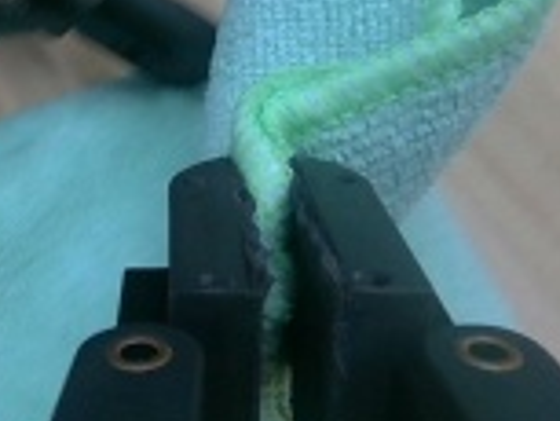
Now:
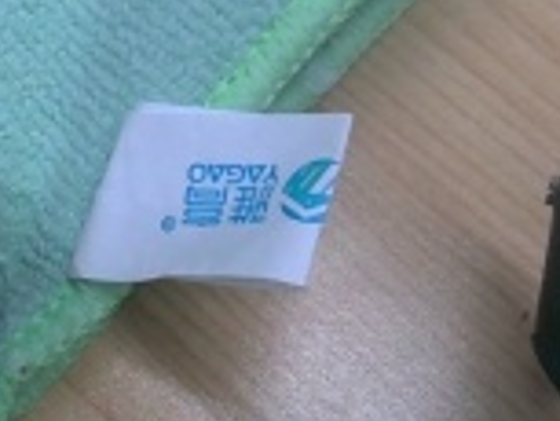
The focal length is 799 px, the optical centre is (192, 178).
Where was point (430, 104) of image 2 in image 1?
out of view
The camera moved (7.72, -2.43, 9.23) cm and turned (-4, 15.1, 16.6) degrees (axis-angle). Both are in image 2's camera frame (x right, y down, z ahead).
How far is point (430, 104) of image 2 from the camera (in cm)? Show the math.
Match in image 1: out of view, so can't triangulate
Depth by eye ≈ 12.1 cm
